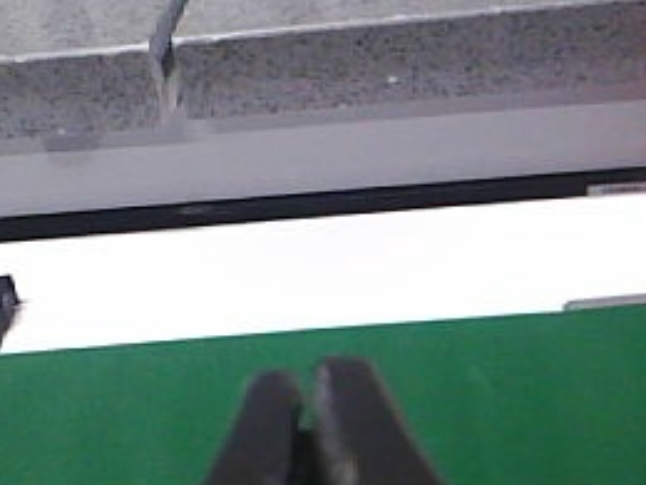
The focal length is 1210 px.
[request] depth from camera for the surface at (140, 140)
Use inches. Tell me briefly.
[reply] The distance from the camera to the surface at (140, 140) is 21.0 inches.
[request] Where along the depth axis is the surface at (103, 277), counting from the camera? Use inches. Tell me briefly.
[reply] The surface at (103, 277) sits 20.8 inches from the camera.
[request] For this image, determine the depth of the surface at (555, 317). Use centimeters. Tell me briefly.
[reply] The z-distance from the camera to the surface at (555, 317) is 35.0 centimeters.
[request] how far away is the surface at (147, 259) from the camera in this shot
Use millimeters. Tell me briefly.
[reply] Looking through the camera, the surface at (147, 259) is about 534 millimeters away.
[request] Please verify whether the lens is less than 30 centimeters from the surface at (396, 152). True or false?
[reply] False.
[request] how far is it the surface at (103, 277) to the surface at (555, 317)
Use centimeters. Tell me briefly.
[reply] The distance from the surface at (103, 277) to the surface at (555, 317) is 24.0 centimeters.
